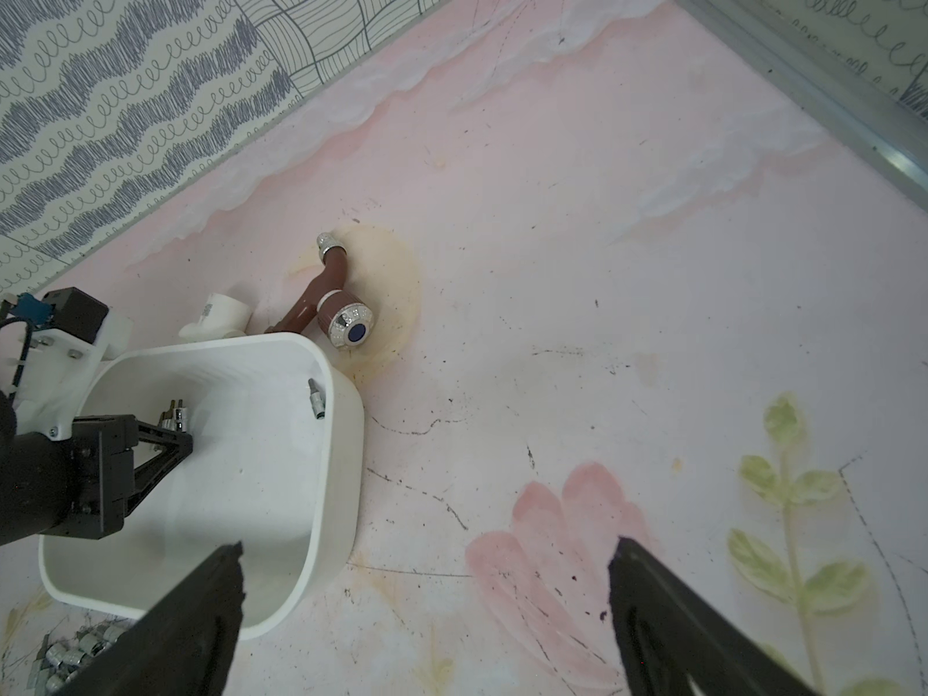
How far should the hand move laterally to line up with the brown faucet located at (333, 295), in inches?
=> left 2.8 inches
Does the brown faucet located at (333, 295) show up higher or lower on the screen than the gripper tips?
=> higher
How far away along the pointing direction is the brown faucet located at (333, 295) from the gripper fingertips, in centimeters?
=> approx. 21.9 centimeters
